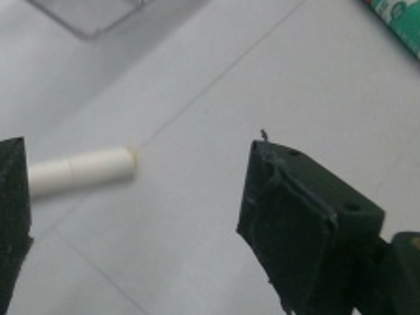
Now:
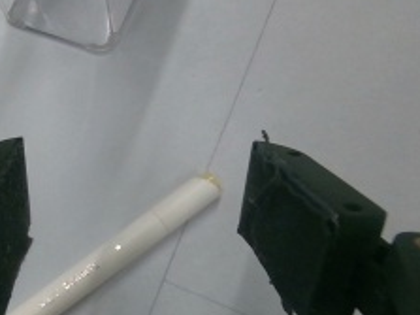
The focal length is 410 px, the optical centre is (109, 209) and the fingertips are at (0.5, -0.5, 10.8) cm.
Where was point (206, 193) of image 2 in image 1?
[123, 160]
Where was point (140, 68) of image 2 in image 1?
[111, 61]
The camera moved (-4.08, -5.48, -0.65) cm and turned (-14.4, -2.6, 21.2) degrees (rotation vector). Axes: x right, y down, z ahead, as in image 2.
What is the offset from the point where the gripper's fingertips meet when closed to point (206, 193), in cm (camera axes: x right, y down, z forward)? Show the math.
Same point in image 1: (123, 160)
Lens distortion: small
Without the rotation = (123, 160) rotated by (14.4, 2.6, -21.2) degrees = (103, 47)
Parallax in y = 47 − 193 = -146 px
Pixels from centre = 47 − 209 = -162 px
Depth = (focal length × move down − pixels from centre × move ahead) ÷ parallax = (410 × (-5.48) − (-162) × (-0.65)) ÷ (-146) = (-2246.8 − 105.3) ÷ (-146) = -2352.1 ÷ (-146) = 16.1 cm
Right of the camera = (x − centre x) × depth ÷ focal length = (206 − 109) × 16.1 ÷ 410 = 3.8 cm
Down from the camera = (y − centre y) × depth ÷ focal length = (193 − 209) × 16.1 ÷ 410 = -0.6 cm
Offset = (right, down, depth) − fingertips = (3.8, -0.6, 16.1) − (0.5, -0.5, 10.8) = (3.3, -0.1, 5.3) cm
Between the fingers? no
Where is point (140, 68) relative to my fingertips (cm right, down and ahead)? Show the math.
Same point in image 1: (111, 61)
Lens distortion: small
Without the rotation = (111, 61) rotated by (14.4, 2.6, -21.2) degrees = (49, -60)
Parallax in y = -60 − 68 = -128 px
Pixels from centre = -60 − 209 = -269 px
Depth = (focal length × move down − pixels from centre × move ahead) ÷ parallax = (410 × (-5.48) − (-269) × (-0.65)) ÷ (-128) = (-2246.8 − 174.85) ÷ (-128) = -2421.65 ÷ (-128) = 18.9 cm
Right of the camera = (x − centre x) × depth ÷ focal length = (140 − 109) × 18.9 ÷ 410 = 1.4 cm
Down from the camera = (y − centre y) × depth ÷ focal length = (68 − 209) × 18.9 ÷ 410 = -6.5 cm
Offset = (right, down, depth) − fingertips = (1.4, -6.5, 18.9) − (0.5, -0.5, 10.8) = (0.9, -6.0, 8.1) cm
Between the fingers? no
